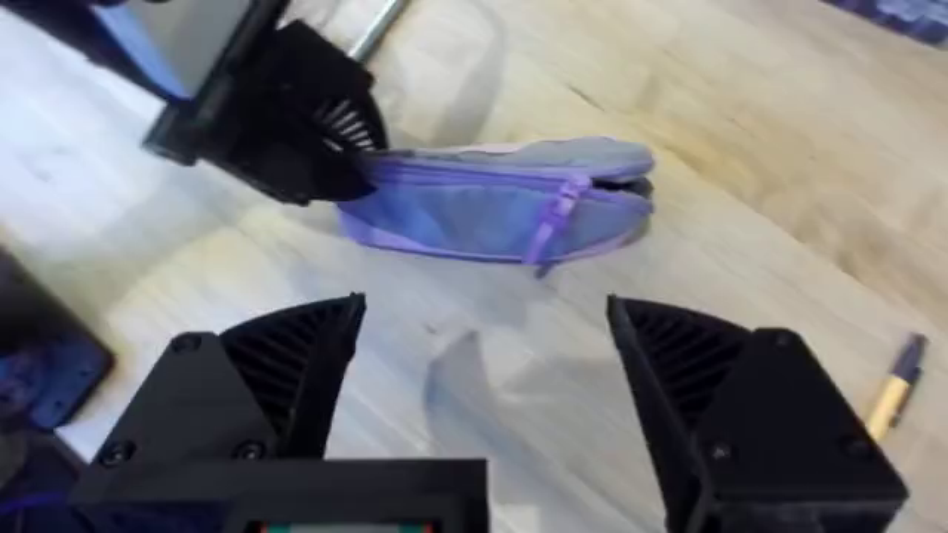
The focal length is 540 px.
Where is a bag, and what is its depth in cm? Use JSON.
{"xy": [474, 208], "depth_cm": 32.8}
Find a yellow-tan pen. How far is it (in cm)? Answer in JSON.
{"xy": [893, 388], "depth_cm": 35.6}
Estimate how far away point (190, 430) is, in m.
0.114
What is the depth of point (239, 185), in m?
0.434
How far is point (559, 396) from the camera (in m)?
0.384
